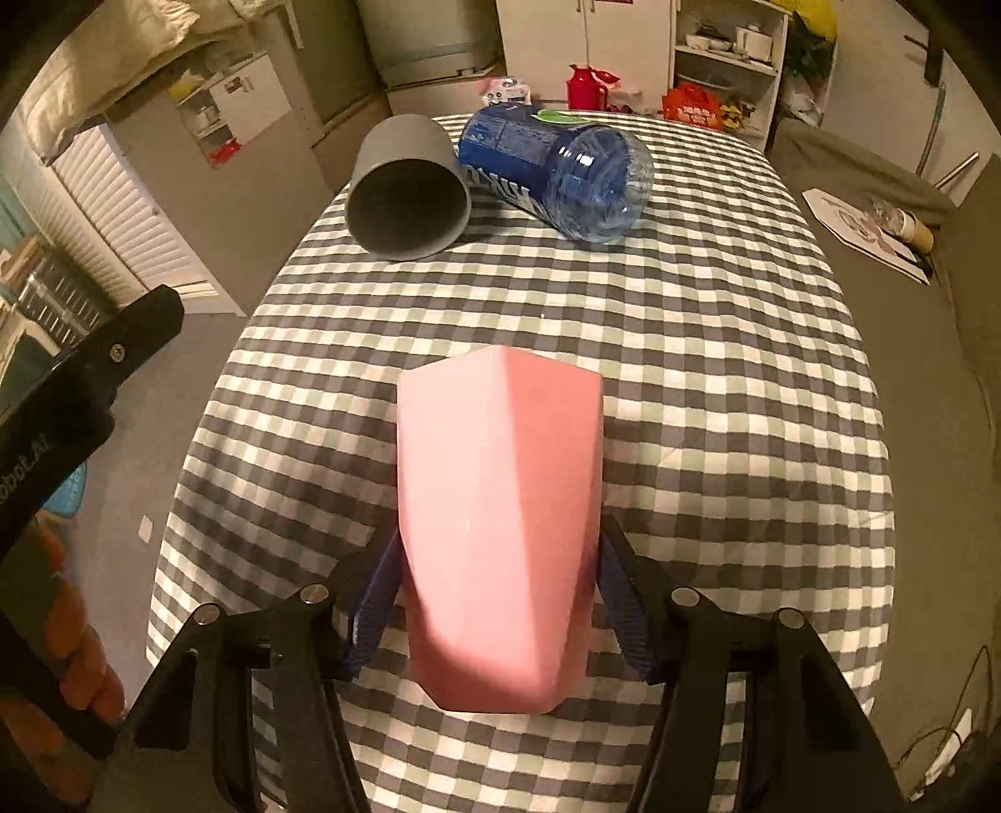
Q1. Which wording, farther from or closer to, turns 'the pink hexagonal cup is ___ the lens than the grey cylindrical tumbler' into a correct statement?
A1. closer to

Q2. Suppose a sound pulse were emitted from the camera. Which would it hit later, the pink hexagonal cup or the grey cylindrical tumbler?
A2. the grey cylindrical tumbler

